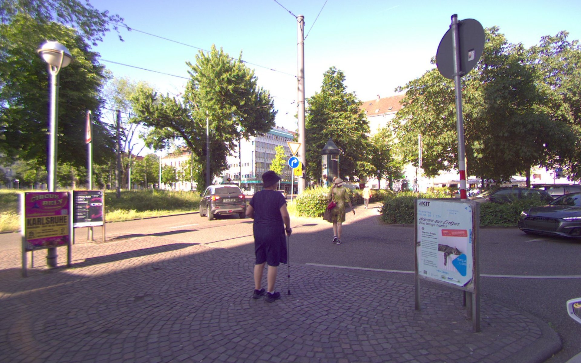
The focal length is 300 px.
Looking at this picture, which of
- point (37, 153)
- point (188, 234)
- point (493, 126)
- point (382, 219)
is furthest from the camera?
point (37, 153)

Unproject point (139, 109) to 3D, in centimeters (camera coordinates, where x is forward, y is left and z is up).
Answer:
(3404, 1748, 817)

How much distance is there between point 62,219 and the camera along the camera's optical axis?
16.6 feet

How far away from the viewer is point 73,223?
719 centimetres

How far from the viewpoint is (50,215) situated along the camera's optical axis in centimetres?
491

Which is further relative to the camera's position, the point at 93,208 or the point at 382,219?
the point at 382,219

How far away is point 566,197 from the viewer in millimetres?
10104

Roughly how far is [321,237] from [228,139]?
33333 mm

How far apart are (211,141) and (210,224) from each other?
98.8 ft

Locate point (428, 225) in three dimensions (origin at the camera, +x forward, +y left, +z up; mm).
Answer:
(3321, -1510, -445)

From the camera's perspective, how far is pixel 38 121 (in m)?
23.4

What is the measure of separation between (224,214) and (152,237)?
7840 mm

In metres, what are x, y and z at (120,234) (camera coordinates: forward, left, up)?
(8.63, 4.99, -1.41)

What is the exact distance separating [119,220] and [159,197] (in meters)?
9.72

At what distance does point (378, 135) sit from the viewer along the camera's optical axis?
46.5 m

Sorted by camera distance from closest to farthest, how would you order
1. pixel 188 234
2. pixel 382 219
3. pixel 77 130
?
pixel 188 234, pixel 382 219, pixel 77 130

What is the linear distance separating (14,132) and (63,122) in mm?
3158

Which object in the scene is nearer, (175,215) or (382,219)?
(382,219)

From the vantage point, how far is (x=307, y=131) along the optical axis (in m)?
27.7

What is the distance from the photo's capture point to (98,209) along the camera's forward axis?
753cm

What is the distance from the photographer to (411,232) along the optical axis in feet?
11.2

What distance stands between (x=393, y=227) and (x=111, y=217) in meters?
12.7

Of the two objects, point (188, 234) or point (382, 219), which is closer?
point (188, 234)
